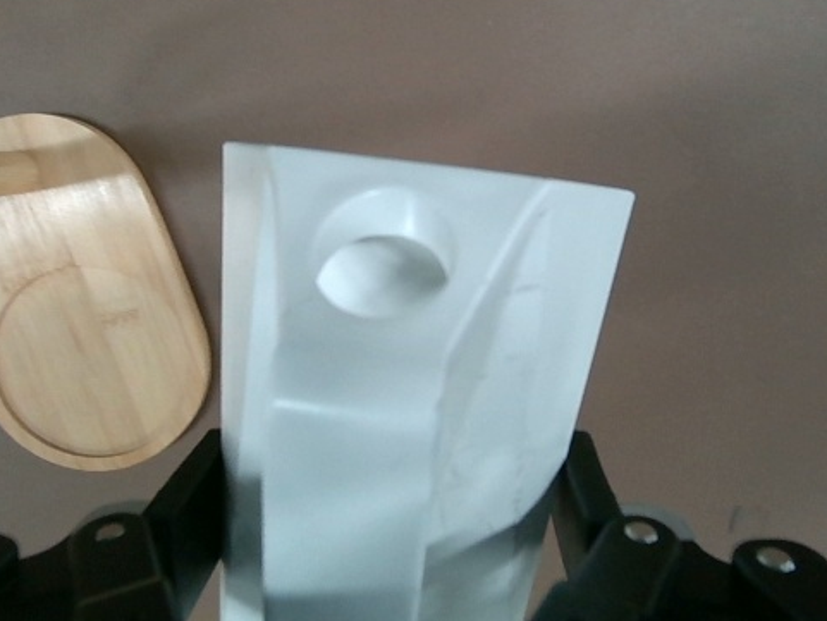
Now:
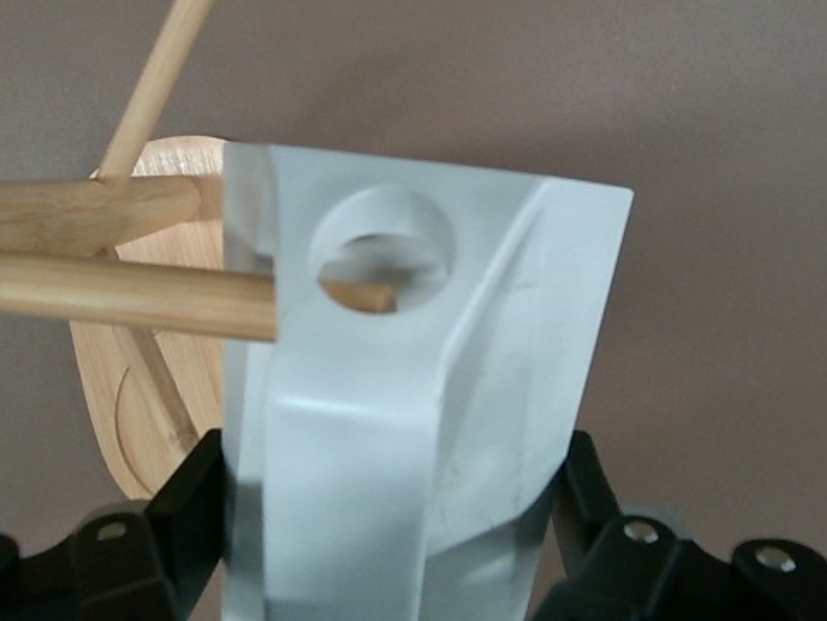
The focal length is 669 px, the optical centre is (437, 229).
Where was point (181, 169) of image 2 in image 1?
[15, 145]
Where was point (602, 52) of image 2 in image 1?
out of view
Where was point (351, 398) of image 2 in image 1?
moved
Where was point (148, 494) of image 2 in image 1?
[27, 433]
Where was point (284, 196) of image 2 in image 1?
moved
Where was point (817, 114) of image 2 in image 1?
[649, 31]
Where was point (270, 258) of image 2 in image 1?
moved
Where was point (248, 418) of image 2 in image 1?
moved
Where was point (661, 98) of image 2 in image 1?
[475, 33]
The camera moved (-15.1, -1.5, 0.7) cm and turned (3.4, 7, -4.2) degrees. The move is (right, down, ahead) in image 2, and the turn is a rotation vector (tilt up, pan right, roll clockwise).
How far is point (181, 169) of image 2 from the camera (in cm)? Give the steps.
Same point in image 1: (15, 145)
Lens distortion: small
Corrected for the turn = (15, 145) rotated by (-3.4, -7, 4.2) degrees = (-99, 143)
Parallax in x = -99 - 181 = -280 px
Pixels from centre = -99 - 437 = -536 px
Depth = (focal length * move right - pixels from centre * move ahead) / parallax = (669 * (-15.1) - (-536) * 0.7) / (-280) = (-10101.9 - (-375.2)) / (-280) = -9726.7 / (-280) = 34.7 cm
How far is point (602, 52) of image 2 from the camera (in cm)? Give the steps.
Same point in image 1: out of view, so can't triangulate
Estimated depth: about 38.4 cm
